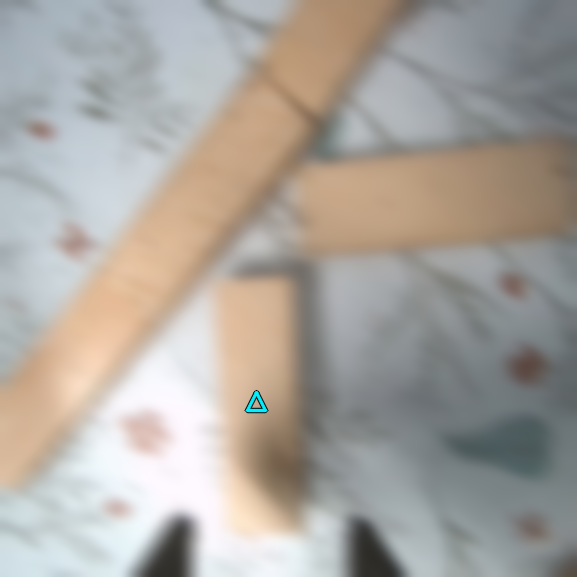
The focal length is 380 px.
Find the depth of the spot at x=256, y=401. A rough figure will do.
5 inches

